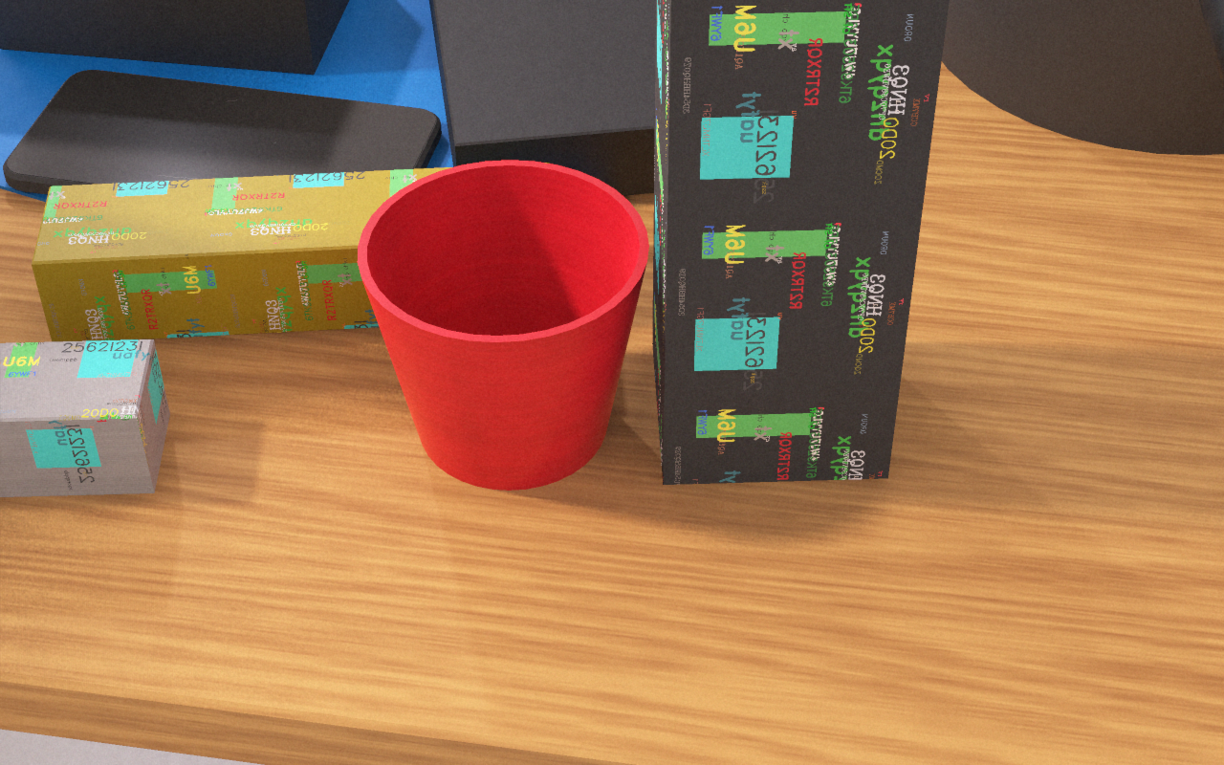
the cup at (504, 282) ↔ the surface at (810, 158) distance	149 mm
point-to-point distance the phone at (208, 134)–the box at (208, 255)	117 mm
depth to the cup at (504, 282)	661 mm
the surface at (909, 134) observed depth	544 mm
deeper object, the phone at (208, 134) vs the box at (208, 255)	the phone
